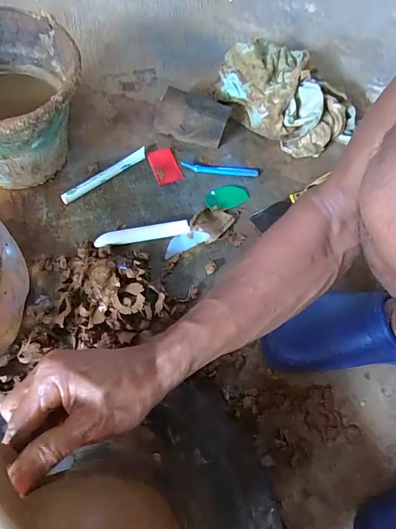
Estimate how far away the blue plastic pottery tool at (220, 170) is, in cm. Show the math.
Opposite edges: (182, 166), (259, 174)
Real size across the line of sight ≈ 13.7 cm
Size in the image = √((259 − 182)² + (174 − 166)²) = 77 px
Focal length ≈ 350 px
Depth = focal length × real size / size in the image = 350 × 13.7 / 77 = 62.3 cm
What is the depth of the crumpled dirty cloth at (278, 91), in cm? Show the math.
Opposite edges: (235, 43), (330, 143)
Real size across the line of sight ≈ 25.4 cm
Size in the image = √((330 − 235)² + (143 − 43)²) = 138 px
Depth = focal length × real size / size in the image = 350 × 25.4 / 138 = 64.4 cm
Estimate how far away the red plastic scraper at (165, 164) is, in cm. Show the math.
Opposite edges: (156, 148), (172, 183)
Real size across the line of sight ≈ 6.7 cm
Size in the image = √((172 − 156)² + (183 − 148)²) = 38 px
Depth = focal length × real size / size in the image = 350 × 6.7 / 38 = 61.7 cm
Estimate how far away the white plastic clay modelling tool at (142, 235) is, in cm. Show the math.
Opposite edges: (94, 241), (189, 226)
Real size across the line of sight ≈ 15.2 cm
Size in the image = √((189 − 94)² + (241 − 226)²) = 96 px
Depth = focal length × real size / size in the image = 350 × 15.2 / 96 = 55.4 cm
